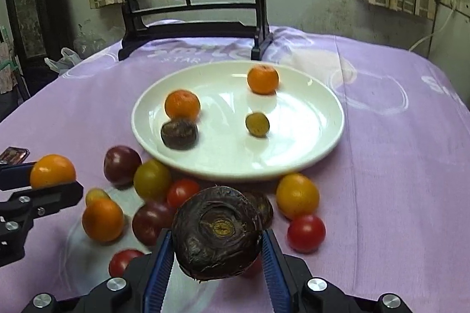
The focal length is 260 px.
The depth of the dark brown fruit at (x=217, y=230) is 114 mm.
Between the red tomato at (x=305, y=233) and the white plate at (x=305, y=115), the more distant from the lens is the white plate.
The physical width of the dark brown fruit at (x=217, y=230) comes out to 41 mm.
The z-distance from the camera to the yellowish fruit at (x=298, y=196) is 198 mm.
